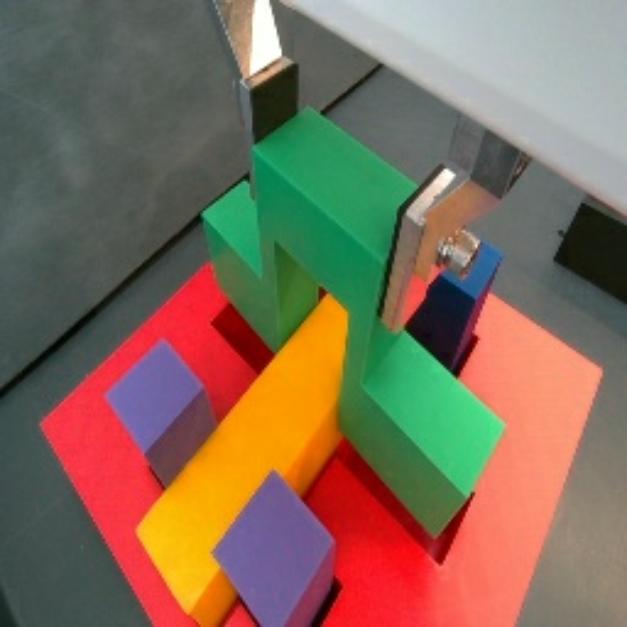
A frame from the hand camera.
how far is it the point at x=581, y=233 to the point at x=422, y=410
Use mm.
243 millimeters

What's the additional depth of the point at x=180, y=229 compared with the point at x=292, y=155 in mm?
215 millimeters

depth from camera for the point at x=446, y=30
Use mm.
65 millimeters

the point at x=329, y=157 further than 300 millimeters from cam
no

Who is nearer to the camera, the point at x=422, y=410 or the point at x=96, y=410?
the point at x=422, y=410

